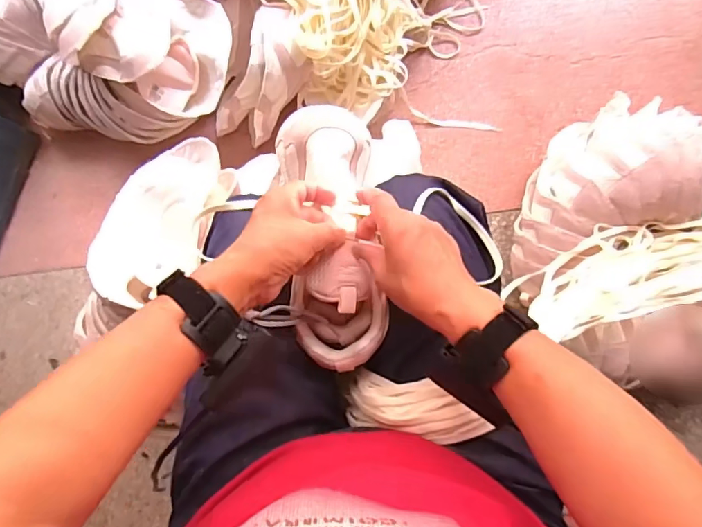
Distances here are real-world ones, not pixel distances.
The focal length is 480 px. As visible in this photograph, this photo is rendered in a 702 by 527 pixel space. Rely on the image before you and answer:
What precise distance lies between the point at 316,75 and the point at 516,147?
0.378 m

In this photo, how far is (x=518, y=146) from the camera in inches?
34.65

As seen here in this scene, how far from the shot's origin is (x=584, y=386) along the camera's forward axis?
286 mm

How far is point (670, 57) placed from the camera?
34.66 inches

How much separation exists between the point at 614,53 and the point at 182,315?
901 mm

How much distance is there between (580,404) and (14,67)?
0.973 metres

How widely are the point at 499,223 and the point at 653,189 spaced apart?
0.237m

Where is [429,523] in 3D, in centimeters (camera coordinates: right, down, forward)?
(3.9, 12.9, 23.8)

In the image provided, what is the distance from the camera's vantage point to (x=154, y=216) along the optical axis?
0.585 metres

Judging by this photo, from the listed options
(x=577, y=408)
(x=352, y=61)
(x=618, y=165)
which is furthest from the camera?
(x=352, y=61)

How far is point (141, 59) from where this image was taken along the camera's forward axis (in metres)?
0.712

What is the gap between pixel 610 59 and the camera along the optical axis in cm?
87.4

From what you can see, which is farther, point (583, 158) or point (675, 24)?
point (675, 24)

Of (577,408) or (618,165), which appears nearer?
(577,408)

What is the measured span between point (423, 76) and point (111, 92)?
1.759 feet

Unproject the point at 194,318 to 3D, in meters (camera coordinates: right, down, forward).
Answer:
(-0.103, 0.036, 0.314)

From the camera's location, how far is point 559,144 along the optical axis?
2.552 feet

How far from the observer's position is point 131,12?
712 millimetres

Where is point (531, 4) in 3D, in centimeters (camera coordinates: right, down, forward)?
(32.7, -47.2, 90.3)

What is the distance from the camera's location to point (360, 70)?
79.4cm

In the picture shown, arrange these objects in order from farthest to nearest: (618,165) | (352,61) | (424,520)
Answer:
(352,61), (618,165), (424,520)

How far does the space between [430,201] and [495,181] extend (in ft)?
1.493

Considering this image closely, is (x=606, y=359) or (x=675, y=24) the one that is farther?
(x=675, y=24)
